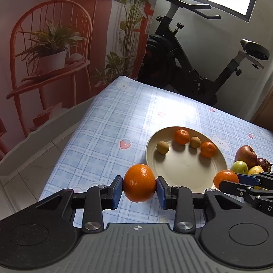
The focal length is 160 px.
Query: Q: distance between the cream plate at (186,174) and the surface at (96,157)? Roughly is fine.
Result: 0.19 metres.
Query: Estimate depth: the exercise bike at (181,56). Roughly is fine.
Result: 1.01 metres.
Query: The surface at (96,157) and the checked tablecloth at (121,117): how much farther off is the second one? Roughly is fine.
Result: 0.09 metres.
Query: What's the 3D distance the exercise bike at (181,56) to the surface at (223,183)? Roughly is fine.
Result: 1.07 metres.
